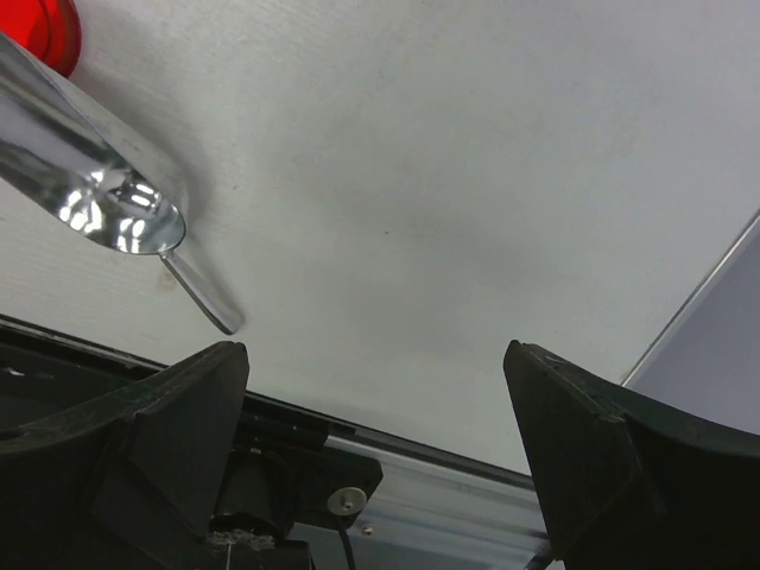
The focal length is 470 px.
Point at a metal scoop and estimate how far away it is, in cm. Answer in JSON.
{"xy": [112, 177], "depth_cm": 19.5}
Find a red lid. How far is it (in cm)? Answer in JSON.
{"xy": [43, 24], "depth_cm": 19.6}
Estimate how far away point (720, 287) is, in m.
0.343
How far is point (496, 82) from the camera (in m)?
0.250
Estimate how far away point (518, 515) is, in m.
0.406
